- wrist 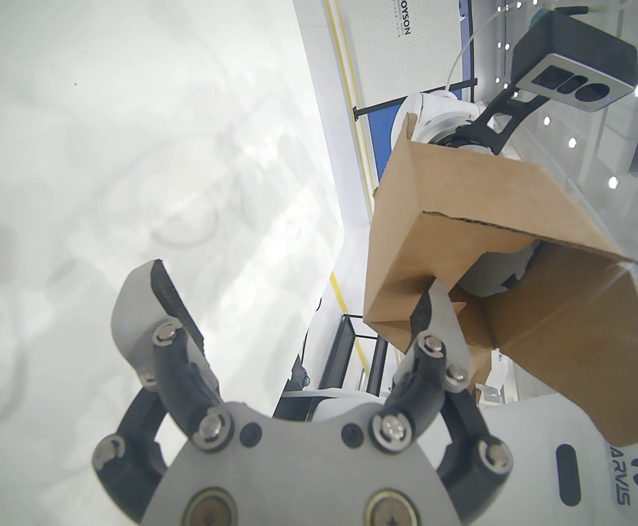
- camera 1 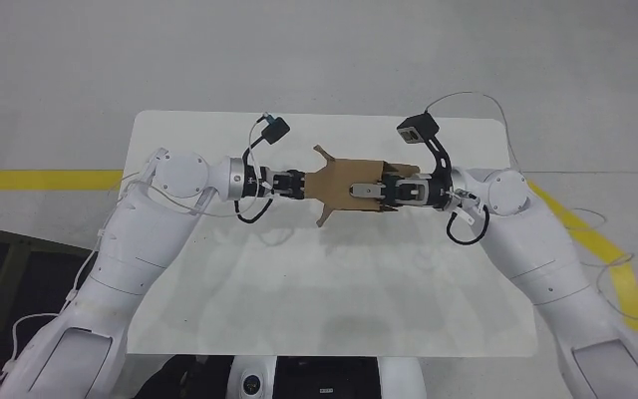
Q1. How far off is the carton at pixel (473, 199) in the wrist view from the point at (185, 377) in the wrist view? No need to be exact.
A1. roughly 125 mm

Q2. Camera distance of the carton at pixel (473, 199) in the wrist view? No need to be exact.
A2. roughly 97 mm

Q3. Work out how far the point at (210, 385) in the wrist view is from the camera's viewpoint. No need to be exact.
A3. roughly 72 mm

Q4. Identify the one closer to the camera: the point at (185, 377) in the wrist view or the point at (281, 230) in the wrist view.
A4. the point at (185, 377) in the wrist view

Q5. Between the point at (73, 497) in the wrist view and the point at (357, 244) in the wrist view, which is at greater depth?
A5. the point at (357, 244) in the wrist view

